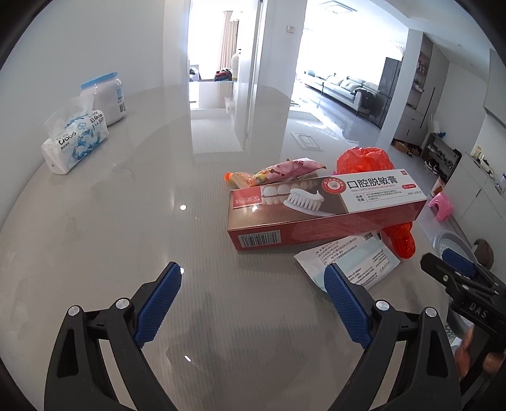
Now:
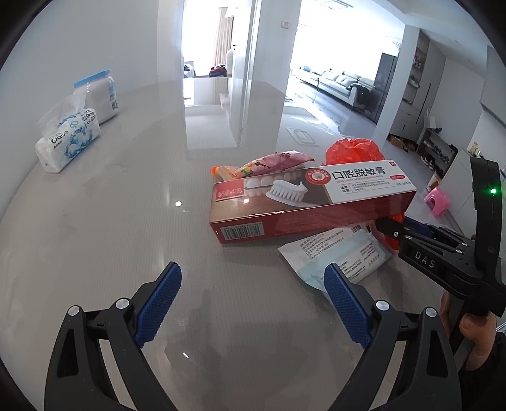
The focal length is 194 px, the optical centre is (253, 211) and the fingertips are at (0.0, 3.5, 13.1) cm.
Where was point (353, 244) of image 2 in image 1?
[365, 251]
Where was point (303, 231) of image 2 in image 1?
[318, 239]
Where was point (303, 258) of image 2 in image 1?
[318, 265]
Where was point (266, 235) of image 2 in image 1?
[282, 243]
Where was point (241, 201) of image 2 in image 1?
[259, 209]
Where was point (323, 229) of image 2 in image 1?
[338, 237]
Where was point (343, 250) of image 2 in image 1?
[357, 257]
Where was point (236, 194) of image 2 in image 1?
[254, 202]
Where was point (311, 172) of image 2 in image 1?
[326, 181]
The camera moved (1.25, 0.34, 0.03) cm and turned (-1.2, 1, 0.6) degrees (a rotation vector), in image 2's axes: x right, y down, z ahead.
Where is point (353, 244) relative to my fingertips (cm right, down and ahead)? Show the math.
Same point in image 1: (365, 251)
Lens distortion: too large to triangulate
Depth ≈ 17.1 cm
Right of the camera ≈ 9.9 cm
Down from the camera ≈ 3.2 cm
From the fingertips = (right, down, depth) - fingertips = (9.9, 3.2, 17.1) - (0.0, 3.5, 13.1) = (9.9, -0.3, 4.0) cm
Between the fingers? no
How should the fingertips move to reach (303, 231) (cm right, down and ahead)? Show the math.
Same point in image 1: (318, 239)
Lens distortion: too large to triangulate
Depth ≈ 18.2 cm
Right of the camera = (x - centre x) * depth / focal length = (303 - 253) * 18.2 / 194 = 4.7 cm
Down from the camera = (y - centre y) * depth / focal length = (231 - 211) * 18.2 / 194 = 1.9 cm
From the fingertips = (right, down, depth) - fingertips = (4.7, 1.9, 18.2) - (0.0, 3.5, 13.1) = (4.7, -1.6, 5.1) cm
Between the fingers? no
